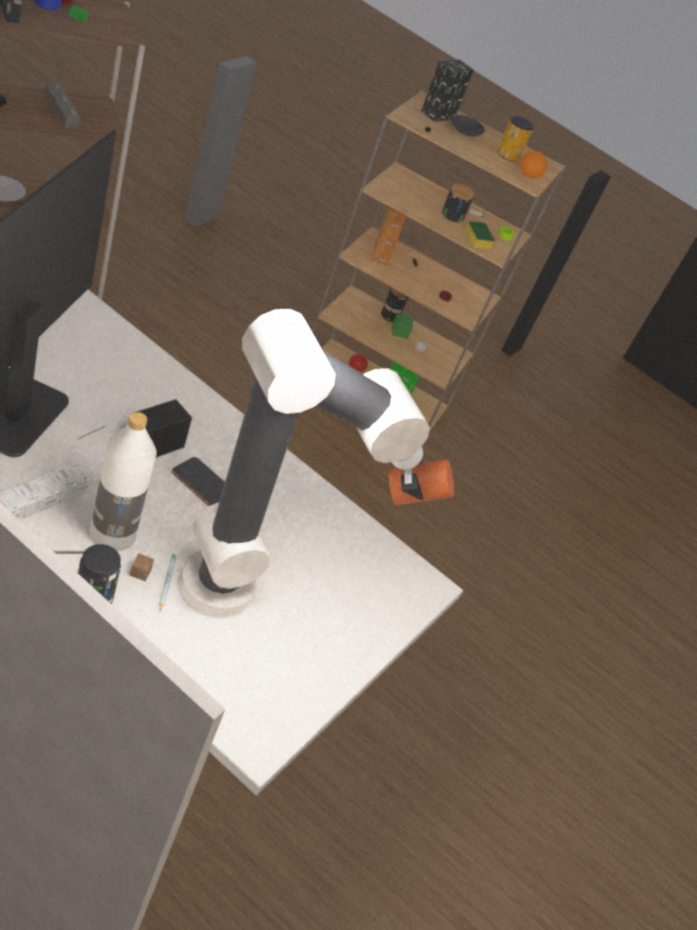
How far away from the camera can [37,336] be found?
2088 millimetres

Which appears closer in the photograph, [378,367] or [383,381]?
[383,381]

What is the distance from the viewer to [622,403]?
431.6 cm

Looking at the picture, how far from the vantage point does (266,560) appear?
1.947 m

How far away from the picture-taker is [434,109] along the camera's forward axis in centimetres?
322.0

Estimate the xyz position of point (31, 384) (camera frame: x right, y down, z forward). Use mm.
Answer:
(-638, -162, 2171)

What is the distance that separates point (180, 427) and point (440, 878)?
4.309 ft

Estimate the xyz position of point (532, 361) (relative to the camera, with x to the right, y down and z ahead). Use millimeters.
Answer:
(739, -414, 4336)

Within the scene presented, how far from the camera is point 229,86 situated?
12.783ft

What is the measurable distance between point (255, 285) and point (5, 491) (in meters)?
2.271

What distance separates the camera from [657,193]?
18.975 feet

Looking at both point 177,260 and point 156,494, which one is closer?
point 156,494

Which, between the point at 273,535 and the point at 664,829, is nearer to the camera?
the point at 273,535

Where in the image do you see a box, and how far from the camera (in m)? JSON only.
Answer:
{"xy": [44, 491], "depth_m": 2.045}

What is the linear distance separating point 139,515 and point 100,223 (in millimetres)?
638

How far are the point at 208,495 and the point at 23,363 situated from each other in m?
0.444

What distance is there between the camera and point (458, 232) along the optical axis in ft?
10.934

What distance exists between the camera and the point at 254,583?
2044 millimetres
